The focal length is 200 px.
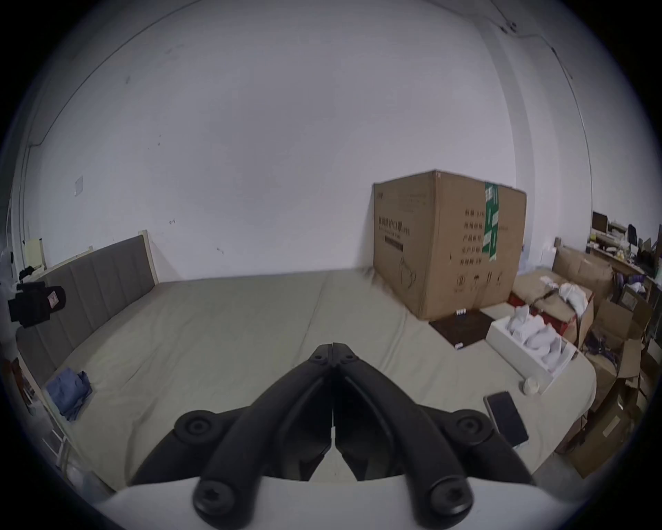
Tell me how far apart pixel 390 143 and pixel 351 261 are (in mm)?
753

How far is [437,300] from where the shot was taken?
60.9 cm

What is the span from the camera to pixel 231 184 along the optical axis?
0.957m

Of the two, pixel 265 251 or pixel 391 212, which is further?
pixel 265 251

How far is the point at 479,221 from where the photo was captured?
0.530 m

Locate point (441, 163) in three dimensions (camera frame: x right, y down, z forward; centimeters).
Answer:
(70.9, -65.8, 102.3)

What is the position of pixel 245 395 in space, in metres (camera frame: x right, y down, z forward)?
(-0.195, 0.297, 0.356)

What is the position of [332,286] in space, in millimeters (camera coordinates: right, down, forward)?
(9, 101, 932)

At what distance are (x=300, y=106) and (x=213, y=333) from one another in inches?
46.63

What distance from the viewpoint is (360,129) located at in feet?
3.073

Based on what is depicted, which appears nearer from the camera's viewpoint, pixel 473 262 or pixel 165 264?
pixel 473 262

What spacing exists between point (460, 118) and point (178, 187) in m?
1.942

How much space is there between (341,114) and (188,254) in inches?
49.61

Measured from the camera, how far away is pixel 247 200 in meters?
0.997

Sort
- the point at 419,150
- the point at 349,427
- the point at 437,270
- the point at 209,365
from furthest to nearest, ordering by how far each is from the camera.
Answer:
1. the point at 419,150
2. the point at 437,270
3. the point at 209,365
4. the point at 349,427

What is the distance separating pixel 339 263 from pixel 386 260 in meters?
0.310

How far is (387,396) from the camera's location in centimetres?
6.0

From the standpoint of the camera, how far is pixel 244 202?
999mm

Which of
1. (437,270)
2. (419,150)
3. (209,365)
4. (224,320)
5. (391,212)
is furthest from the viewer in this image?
(419,150)

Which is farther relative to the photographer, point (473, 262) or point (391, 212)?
point (391, 212)

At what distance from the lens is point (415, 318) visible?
0.637m

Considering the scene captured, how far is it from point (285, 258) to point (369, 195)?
60.6 cm

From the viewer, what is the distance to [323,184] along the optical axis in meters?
1.021
